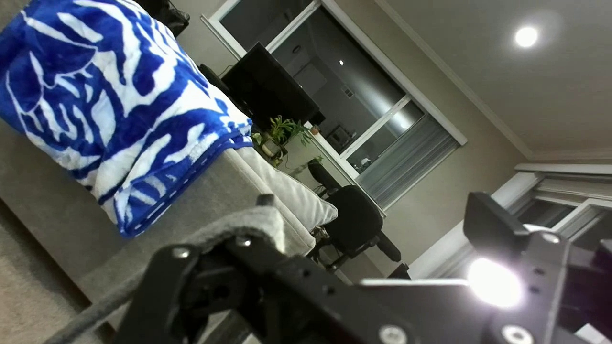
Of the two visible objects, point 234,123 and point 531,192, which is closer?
point 234,123

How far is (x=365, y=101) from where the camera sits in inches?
161.30

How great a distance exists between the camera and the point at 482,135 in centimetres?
380.7

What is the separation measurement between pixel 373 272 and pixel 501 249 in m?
3.95

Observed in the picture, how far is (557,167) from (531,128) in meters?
0.61

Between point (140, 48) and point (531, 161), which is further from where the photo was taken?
point (531, 161)

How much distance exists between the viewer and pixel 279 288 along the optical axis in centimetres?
8.9

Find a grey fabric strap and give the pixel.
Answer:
(244, 222)

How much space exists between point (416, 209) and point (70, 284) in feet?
10.74

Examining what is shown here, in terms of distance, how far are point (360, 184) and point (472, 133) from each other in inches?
52.27

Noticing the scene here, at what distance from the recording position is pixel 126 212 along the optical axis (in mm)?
856

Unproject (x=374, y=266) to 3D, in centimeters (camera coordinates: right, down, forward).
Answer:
(73.7, 104.2, 389.7)

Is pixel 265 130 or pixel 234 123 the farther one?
pixel 265 130

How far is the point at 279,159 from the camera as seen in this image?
11.479ft

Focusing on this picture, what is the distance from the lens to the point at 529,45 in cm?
262.9

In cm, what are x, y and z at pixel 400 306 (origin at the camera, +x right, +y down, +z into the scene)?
(2.3, 3.4, 8.8)

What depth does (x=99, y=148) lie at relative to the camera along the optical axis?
0.86m

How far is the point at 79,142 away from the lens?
85.4cm
